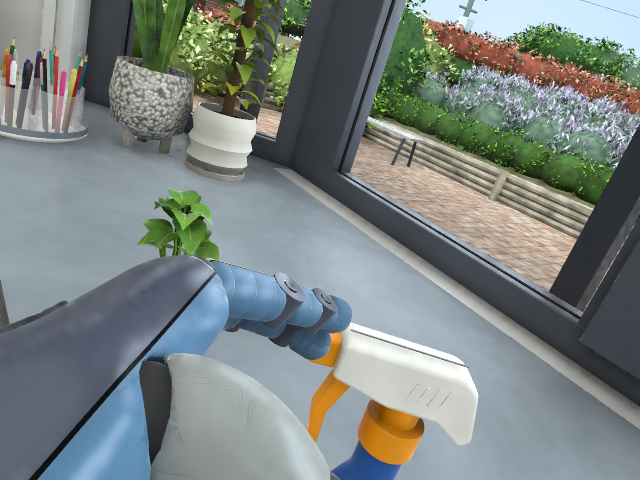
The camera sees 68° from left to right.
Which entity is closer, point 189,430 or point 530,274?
point 189,430

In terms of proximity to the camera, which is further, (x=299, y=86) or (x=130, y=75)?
(x=299, y=86)

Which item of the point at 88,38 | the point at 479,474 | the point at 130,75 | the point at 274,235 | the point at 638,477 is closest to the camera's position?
the point at 479,474

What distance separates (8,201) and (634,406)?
39.73 inches

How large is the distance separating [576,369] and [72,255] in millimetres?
792

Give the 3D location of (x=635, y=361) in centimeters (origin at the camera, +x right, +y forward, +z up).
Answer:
(46.7, 70.3, -18.0)

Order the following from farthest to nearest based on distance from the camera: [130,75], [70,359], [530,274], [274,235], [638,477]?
1. [530,274]
2. [130,75]
3. [274,235]
4. [638,477]
5. [70,359]

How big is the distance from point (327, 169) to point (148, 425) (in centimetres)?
122.6

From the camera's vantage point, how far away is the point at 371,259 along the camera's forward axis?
0.95 meters

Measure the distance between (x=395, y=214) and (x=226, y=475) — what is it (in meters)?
1.04

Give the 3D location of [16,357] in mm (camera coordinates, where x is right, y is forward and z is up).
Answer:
(-41, 63, -16)

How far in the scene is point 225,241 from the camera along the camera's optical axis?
0.83 meters

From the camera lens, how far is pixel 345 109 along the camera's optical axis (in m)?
1.22

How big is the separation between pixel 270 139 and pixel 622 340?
102.0 centimetres

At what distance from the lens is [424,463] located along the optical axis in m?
0.49

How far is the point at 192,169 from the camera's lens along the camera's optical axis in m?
1.13

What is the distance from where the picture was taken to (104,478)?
60mm

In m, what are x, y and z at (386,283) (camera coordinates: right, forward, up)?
(0.122, 0.868, -0.080)

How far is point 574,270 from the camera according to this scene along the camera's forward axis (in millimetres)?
2129

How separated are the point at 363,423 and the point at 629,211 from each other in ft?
6.96

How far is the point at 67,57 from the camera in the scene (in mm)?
1327

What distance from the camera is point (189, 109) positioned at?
1.15 meters

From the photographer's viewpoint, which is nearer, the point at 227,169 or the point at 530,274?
the point at 227,169
